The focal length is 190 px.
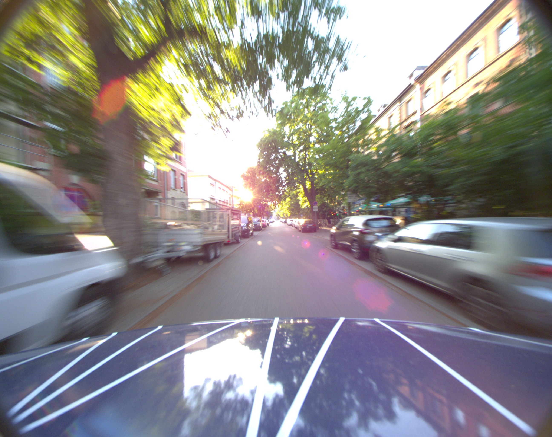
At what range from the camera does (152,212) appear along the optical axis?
600cm

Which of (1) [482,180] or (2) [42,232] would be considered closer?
(2) [42,232]

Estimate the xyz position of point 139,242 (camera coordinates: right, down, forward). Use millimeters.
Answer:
(-3586, 556, 5061)

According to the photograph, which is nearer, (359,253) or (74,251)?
(74,251)

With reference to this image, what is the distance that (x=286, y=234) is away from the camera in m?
20.3

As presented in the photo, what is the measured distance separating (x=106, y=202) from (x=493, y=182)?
11.6 m

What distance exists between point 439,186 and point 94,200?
13.1 meters

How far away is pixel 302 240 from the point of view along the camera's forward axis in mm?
14934

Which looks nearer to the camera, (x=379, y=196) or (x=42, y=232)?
(x=42, y=232)

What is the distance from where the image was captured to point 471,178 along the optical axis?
665 cm

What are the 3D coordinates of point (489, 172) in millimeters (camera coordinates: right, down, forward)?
(6727, -1530, 6131)

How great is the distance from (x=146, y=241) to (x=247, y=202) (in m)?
27.9

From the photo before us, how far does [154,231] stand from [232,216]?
5.49m

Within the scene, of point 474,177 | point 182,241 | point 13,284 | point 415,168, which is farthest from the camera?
point 415,168

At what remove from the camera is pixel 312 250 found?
10.0 metres

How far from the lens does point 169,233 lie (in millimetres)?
5958

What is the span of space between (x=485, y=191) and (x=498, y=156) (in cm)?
169

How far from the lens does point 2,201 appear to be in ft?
5.73

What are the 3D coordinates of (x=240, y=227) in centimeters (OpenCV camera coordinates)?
(-269, 53, 1431)

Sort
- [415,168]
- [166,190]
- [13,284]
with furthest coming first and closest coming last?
[166,190] > [415,168] > [13,284]

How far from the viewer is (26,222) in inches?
73.2

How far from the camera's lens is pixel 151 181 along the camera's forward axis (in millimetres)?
5689

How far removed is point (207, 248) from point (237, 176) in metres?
28.9
